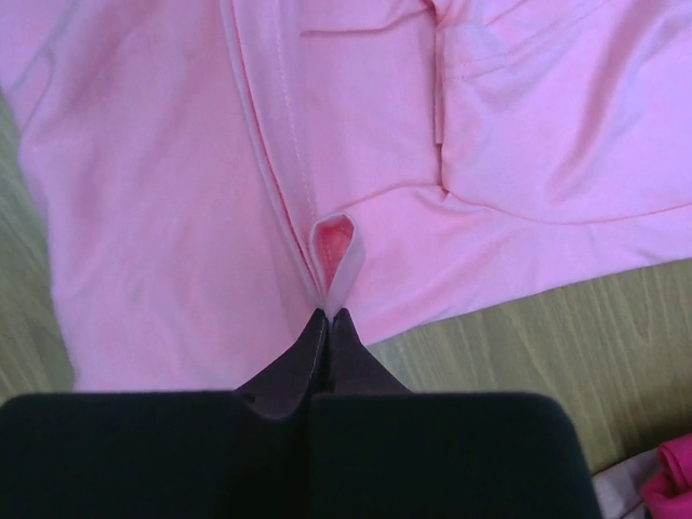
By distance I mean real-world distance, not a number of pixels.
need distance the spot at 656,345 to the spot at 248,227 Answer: around 274 mm
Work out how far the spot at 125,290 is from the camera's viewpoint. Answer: around 194 mm
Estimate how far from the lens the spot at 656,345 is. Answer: around 279 mm
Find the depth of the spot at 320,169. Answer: around 215 mm
